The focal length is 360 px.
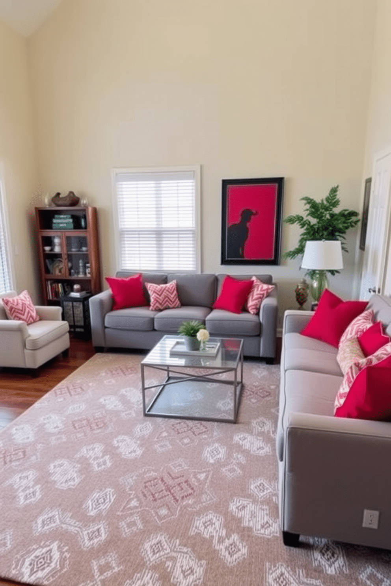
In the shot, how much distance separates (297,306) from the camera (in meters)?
4.68

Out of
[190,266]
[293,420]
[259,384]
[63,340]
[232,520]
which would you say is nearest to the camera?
[293,420]

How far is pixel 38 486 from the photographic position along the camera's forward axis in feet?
6.77

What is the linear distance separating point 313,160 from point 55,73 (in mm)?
3510

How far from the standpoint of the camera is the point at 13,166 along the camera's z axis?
14.7 ft

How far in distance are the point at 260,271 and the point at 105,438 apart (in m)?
2.93

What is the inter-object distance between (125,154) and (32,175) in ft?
4.37

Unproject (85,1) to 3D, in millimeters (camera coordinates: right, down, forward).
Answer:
(-1358, -3598, 4383)

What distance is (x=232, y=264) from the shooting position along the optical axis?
4.71 metres

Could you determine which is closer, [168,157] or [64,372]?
[64,372]

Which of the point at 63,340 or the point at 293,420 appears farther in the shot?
the point at 63,340

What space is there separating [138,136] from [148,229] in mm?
1194

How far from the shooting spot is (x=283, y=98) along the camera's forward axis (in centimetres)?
420

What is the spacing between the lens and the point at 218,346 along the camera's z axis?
10.2 feet

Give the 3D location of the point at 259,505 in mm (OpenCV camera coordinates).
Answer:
(348, 1152, 1922)

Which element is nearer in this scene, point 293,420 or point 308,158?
point 293,420

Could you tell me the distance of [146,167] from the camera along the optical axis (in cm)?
466

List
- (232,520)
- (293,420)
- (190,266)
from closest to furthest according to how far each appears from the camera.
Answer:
(293,420) → (232,520) → (190,266)

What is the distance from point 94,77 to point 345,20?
3.03m

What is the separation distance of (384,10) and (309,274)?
106 inches

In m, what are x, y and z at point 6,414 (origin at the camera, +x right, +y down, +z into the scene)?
(-1.53, 0.98, 2.88)

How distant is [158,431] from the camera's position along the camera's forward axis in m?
2.60

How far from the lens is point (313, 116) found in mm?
4168
